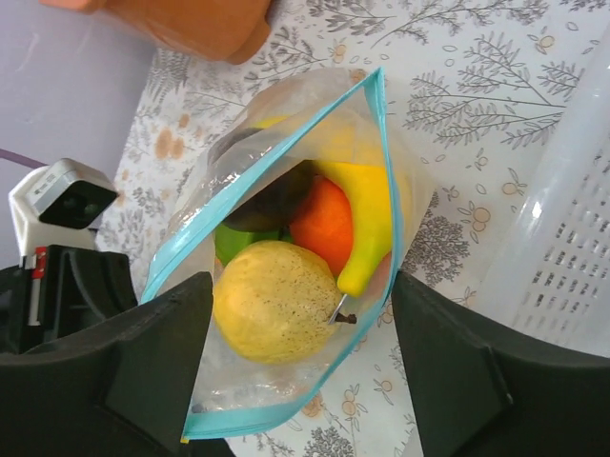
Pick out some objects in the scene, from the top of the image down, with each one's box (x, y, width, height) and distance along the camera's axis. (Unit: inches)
- terracotta pot: [40, 0, 231, 64]; 15.1 in
- white plastic basket: [475, 29, 135, 327]; 6.4 in
- yellow round fruit: [213, 241, 128, 123]; 7.5 in

